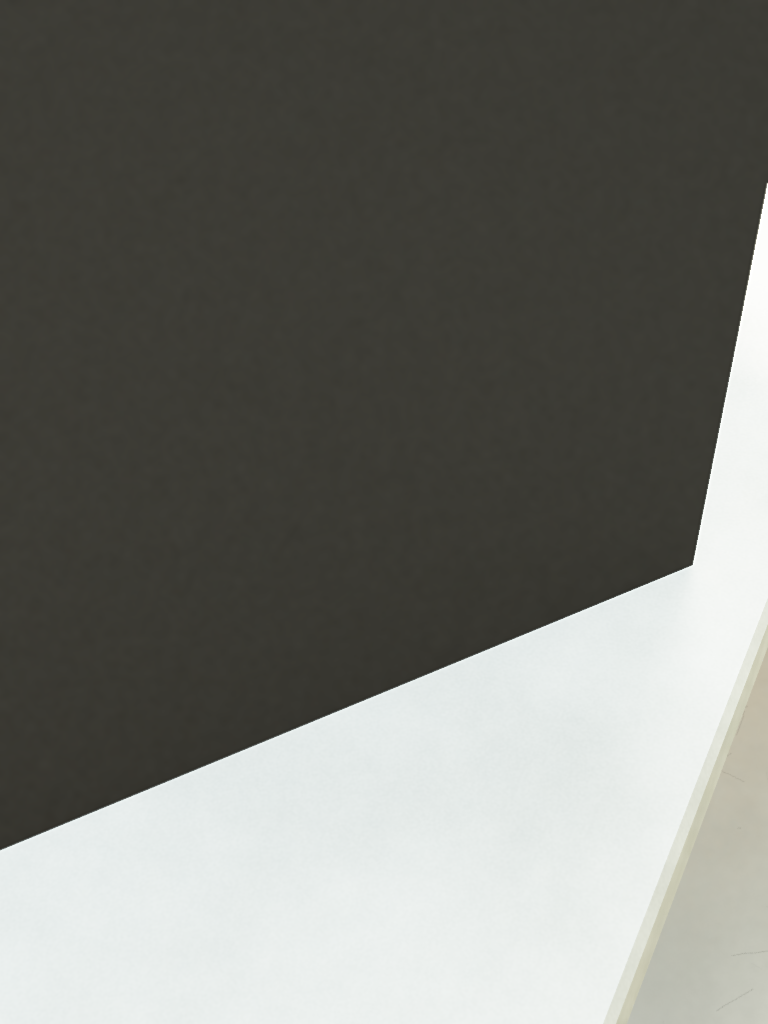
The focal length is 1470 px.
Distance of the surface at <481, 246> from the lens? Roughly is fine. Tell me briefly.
About 257 millimeters.

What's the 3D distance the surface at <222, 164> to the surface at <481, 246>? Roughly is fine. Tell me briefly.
Straight line: 55 millimeters.

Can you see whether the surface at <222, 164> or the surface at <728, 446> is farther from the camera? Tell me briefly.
Farther: the surface at <728, 446>

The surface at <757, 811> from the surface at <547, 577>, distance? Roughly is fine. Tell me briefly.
That's roughly 759 millimeters.

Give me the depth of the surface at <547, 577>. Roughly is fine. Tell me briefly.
I'd say 327 millimeters.

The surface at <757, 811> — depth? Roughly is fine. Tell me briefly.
Maybe 1025 millimeters.

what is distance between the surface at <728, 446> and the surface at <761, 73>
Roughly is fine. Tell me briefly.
About 138 millimeters apart.

